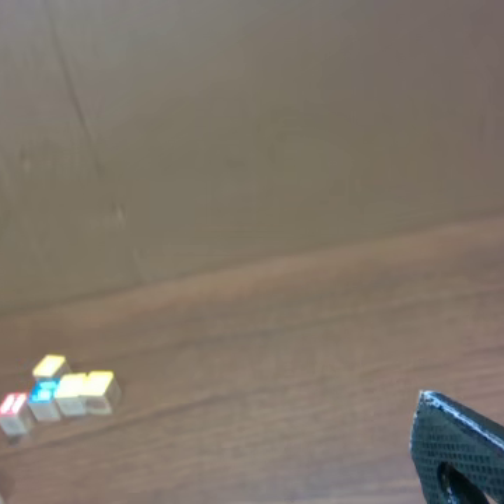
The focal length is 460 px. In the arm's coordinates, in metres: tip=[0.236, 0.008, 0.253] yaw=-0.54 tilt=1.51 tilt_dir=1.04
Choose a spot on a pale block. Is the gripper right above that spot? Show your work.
Pale block: pixel (100, 394)
Going straight down, the gripper lands: below the image
Offset right in the image: about -0.163 m
Offset up in the image: about 0.278 m
Image right, in the arm's axes = (cos(yaw), sin(yaw)) = (cos(-0.54), sin(-0.54)) = (0.858, -0.514)
Image up, in the arm's axes = (-sin(yaw), cos(yaw)) = (0.514, 0.858)
Move = offset right * image right + offset up * image up = -0.163 * (0.858, -0.514) + 0.278 * (0.514, 0.858) = (0.003, 0.322) m
Goal = tip + move = (0.236, 0.008) + (0.003, 0.322) = (0.239, 0.330) m
Distance to move = sqrt(0.003^2 + 0.322^2) = 0.322 m
Lined up (within 0.02 m)? 0.322 >= 0.02, so no
